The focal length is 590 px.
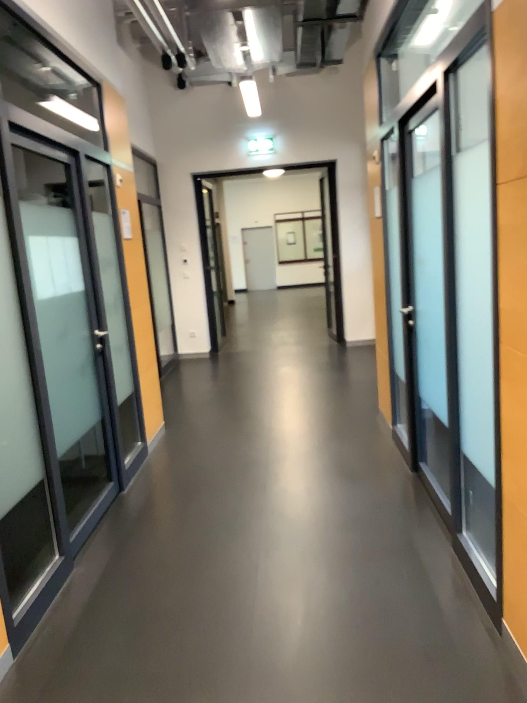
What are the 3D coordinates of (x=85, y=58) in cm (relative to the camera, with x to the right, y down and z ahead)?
(-113, -184, 373)

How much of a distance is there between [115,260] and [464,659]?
3137 millimetres

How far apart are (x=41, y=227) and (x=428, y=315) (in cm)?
206

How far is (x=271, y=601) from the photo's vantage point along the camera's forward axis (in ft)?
8.01

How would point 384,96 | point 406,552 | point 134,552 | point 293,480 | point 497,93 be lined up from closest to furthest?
1. point 497,93
2. point 406,552
3. point 134,552
4. point 293,480
5. point 384,96

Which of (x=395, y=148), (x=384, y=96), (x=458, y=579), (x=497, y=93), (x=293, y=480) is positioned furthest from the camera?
(x=384, y=96)

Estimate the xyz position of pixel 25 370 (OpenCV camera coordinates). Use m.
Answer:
(-1.02, 0.09, 2.52)

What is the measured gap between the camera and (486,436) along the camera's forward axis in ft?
6.84

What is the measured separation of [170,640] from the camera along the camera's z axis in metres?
2.25

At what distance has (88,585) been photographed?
2.66 meters

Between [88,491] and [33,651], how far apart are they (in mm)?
1183

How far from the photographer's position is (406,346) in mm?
3623

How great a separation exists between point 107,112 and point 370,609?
3.39 meters

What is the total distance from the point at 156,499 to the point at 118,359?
40.2 inches

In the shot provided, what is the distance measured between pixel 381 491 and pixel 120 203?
8.46 feet

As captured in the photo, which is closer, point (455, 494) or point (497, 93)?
point (497, 93)

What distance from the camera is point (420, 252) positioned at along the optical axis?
3.30 m

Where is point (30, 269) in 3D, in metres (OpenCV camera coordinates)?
(-1.05, -0.36, 2.65)

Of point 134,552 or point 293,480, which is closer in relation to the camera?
point 134,552

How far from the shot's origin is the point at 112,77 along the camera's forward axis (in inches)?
166

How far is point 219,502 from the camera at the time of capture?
3.42 meters

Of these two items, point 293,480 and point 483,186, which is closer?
point 483,186

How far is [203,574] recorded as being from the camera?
8.81 ft
